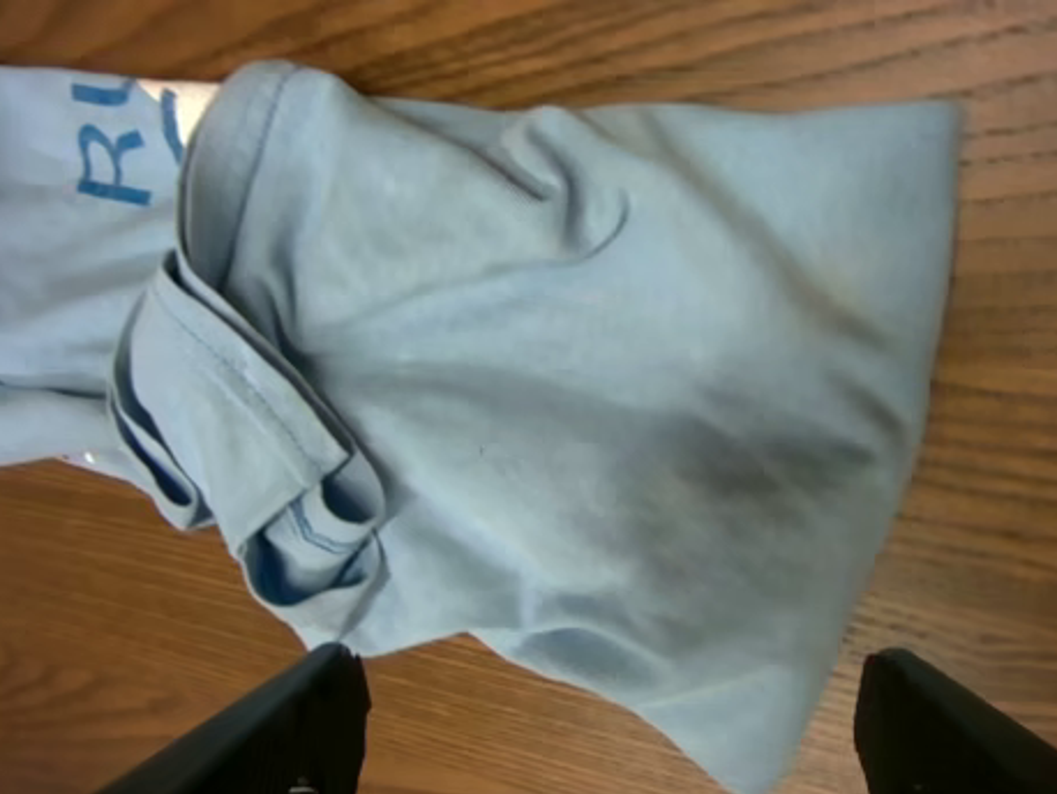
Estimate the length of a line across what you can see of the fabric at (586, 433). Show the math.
Actual size ≈ 25.6 cm
Edges: (83, 402), (912, 454)
Size in the image = sqrt((912 - 83)^2 + (454 - 402)^2) = 831 px
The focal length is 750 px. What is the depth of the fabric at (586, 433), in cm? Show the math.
Distance = focal length * actual size / size in the image = 750 * 25.6 / 831 = 23.1 cm
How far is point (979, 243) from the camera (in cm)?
18.1
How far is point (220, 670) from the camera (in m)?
0.313
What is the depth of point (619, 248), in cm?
19.7
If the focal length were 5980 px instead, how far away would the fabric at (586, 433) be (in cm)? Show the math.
Distance = focal length * actual size / size in the image = 5980 * 25.6 / 831 = 184.2 cm
